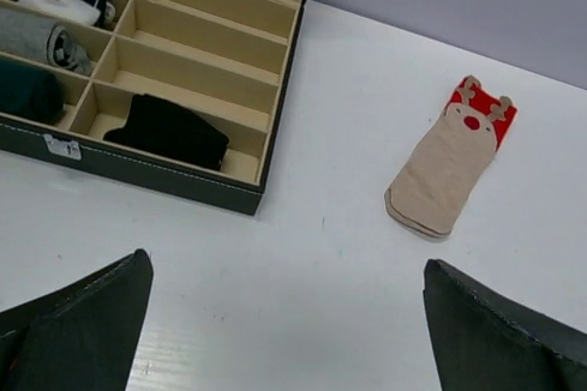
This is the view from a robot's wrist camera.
To stop the black sock seen at (168, 130) from being pushed sideways into the grey roll, which side of the black sock seen at (168, 130) should a stopper go on, left or right, as the camera sees it?
[A] left
[B] right
Answer: [A] left
Which direction, left or right, is a sideways-moving arm going if it passes over the grey roll before the black sock seen at (168, 130)?
[A] left
[B] right
Answer: [B] right
